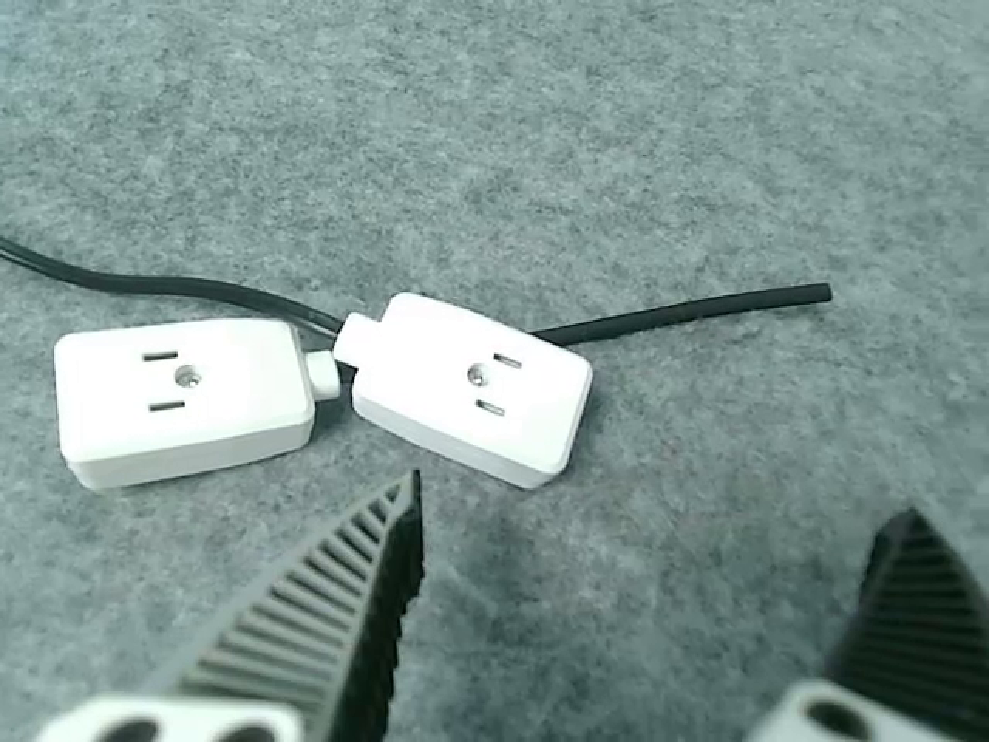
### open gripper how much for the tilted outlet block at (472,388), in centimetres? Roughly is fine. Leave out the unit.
3

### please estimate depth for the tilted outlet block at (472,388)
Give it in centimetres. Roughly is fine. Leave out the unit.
14

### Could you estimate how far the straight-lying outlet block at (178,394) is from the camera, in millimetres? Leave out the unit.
131

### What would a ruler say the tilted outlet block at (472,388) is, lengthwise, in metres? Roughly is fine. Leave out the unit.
0.05

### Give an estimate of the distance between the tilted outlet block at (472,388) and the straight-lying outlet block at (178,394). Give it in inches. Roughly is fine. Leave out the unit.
2

